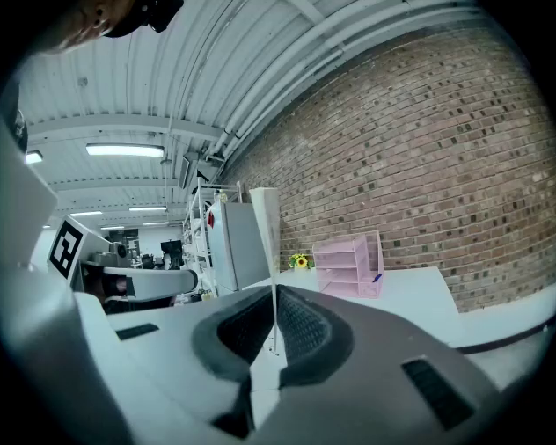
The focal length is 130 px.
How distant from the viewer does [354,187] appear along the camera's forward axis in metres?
0.855

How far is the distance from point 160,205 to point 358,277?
5.123 meters

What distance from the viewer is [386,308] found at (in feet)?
1.265

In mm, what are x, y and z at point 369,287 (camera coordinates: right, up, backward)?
(429, -301, -513)

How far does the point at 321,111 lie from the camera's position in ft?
3.125

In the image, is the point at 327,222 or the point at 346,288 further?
the point at 327,222

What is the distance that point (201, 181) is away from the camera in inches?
59.26

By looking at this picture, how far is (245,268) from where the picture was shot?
46.15 inches

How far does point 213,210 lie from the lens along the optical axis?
48.09 inches

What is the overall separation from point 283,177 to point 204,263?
6.220 feet

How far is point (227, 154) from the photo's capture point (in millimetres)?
1853

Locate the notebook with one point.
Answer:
(265, 228)

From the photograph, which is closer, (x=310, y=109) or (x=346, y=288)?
(x=346, y=288)

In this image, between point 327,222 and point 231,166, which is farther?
point 231,166

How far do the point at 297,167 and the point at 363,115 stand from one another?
70.5 cm

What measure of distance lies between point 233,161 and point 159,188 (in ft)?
8.589

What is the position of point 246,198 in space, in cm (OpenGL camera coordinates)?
(-45.4, 35.2, -188.7)

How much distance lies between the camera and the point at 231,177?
2222 mm
